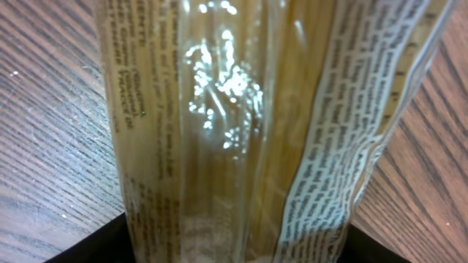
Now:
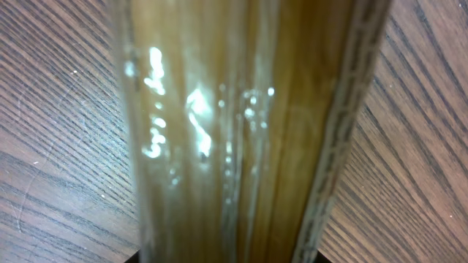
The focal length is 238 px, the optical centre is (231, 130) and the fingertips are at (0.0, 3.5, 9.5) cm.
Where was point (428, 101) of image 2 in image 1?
[429, 103]
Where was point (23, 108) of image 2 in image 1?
out of view
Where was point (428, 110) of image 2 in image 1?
[428, 113]
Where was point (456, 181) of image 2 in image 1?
[455, 188]
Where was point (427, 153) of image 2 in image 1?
[425, 159]
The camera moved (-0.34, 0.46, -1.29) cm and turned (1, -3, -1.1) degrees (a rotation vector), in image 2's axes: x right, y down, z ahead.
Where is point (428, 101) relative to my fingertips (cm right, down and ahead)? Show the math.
Same point in image 1: (429, 103)
Lens distortion: small
Corrected for the turn = (429, 103) rotated by (-1, 3, 1.1) degrees = (451, 110)
Shift in x = 451 − 428 = 23 px
Pixels from centre = 451 − 231 = 220 px
Depth = (focal length × move right − pixels from centre × move ahead) / shift = (238 × (-0.34) − 220 × (-1.29)) / 23 = (-80.92 − (-283.8)) / 23 = 202.88 / 23 = 8.8 cm
Right of the camera = (x − centre x) × depth / focal length = (428 − 231) × 8.8 / 238 = 7.3 cm
Down from the camera = (y − centre y) × depth / focal length = (101 − 130) × 8.8 / 238 = -1.1 cm
From the fingertips = (right, down, depth) − fingertips = (7.3, -1.1, 8.8) − (0.0, 3.5, 9.5) = (7.3, -4.6, -0.7) cm
Would closing now pinch that exact spot? no
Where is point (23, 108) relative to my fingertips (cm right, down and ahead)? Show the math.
Same point in image 1: out of view, so can't triangulate
Estimated depth ≈ 9.9 cm
Right of the camera = (x − centre x) × depth / focal length = (23 − 231) × 9.9 / 238 = -8.7 cm
Down from the camera = (y − centre y) × depth / focal length = (108 − 130) × 9.9 / 238 = -0.9 cm
From the fingertips = (right, down, depth) − fingertips = (-8.7, -0.9, 9.9) − (0.0, 3.5, 9.5) = (-8.7, -4.4, 0.4) cm
Would closing now pinch that exact spot? no
